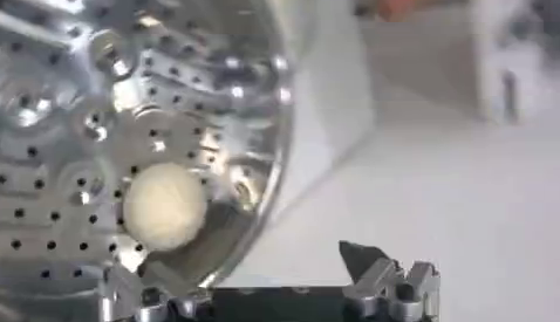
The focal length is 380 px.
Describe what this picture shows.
A gripper is positioned near a shiny perforated metal bowl that holds a round, off-white object.
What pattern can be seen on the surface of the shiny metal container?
It is dotted with many small dark holes, with some round raised or dented shapes among them.
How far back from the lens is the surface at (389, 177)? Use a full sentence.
The picture puts the surface at (389, 177) at a depth of 677 mm.
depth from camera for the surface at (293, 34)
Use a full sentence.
The distance from the camera to the surface at (293, 34) is 632 mm.
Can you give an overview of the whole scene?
A shiny metal bowl full of small holes takes up the left side, with a pale round object inside it. The jaws of a gripper reach in from the bottom edge, and a plain whitish surface fills much of the right side. Some blurry items are visible near the top right.
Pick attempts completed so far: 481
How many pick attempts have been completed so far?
481 pick attempts
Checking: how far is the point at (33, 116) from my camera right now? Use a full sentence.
The z-distance from the camera to the point at (33, 116) is 259 mm.
